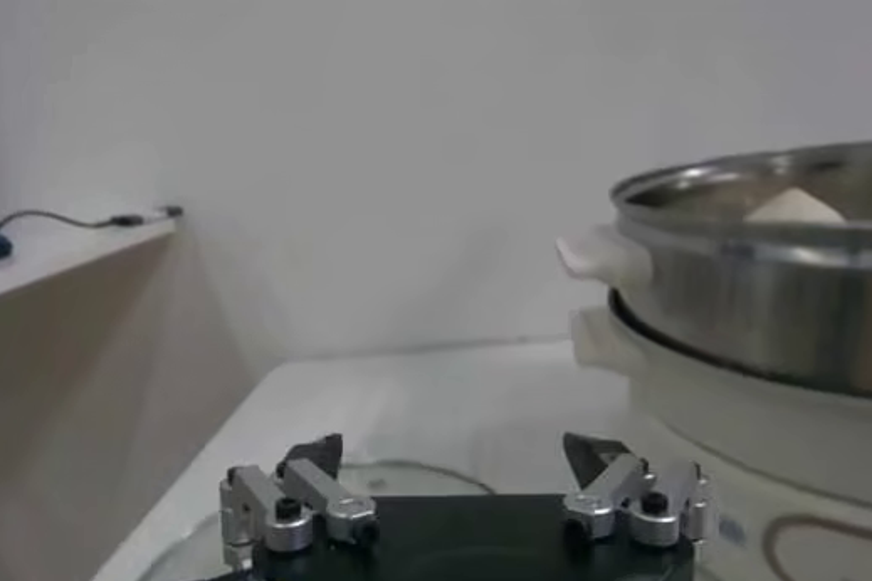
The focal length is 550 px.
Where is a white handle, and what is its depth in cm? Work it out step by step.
Pixel: (600, 256)
Edge pixels: (560, 256), (649, 256)
Size in the image = 649 - 560 = 89 px
Real size ≈ 5.0 cm
Distance = focal length * real size / size in the image = 550 * 5.0 / 89 = 30.9 cm
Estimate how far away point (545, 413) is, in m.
0.534
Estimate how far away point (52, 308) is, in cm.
75.6
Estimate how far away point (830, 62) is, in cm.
55.7
